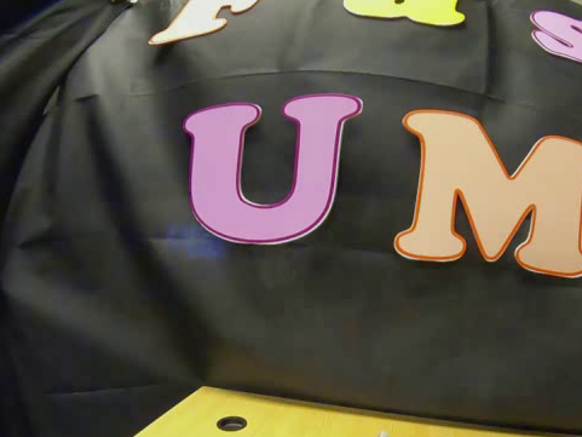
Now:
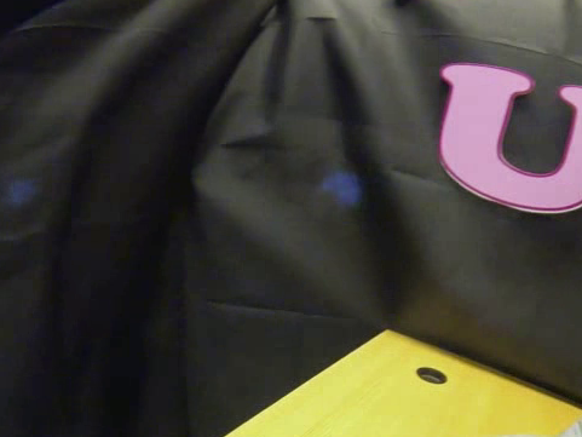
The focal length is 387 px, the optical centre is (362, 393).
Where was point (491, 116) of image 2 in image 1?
[228, 156]
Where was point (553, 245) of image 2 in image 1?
[307, 269]
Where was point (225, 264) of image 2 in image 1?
[47, 356]
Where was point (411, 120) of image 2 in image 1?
[165, 180]
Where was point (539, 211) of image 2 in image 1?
[282, 240]
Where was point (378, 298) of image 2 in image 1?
[182, 359]
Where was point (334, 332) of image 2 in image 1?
[149, 397]
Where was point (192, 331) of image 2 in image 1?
[41, 419]
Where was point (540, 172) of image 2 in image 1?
[277, 200]
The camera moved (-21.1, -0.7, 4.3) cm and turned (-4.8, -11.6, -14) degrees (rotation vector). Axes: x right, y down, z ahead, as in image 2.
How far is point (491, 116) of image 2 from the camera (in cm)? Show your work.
Same point in image 1: (228, 156)
Lens distortion: too large to triangulate
Depth by eye ≈ 45.0 cm
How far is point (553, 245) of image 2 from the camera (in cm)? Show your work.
Same point in image 1: (307, 269)
Lens distortion: too large to triangulate
Depth by eye ≈ 52.9 cm
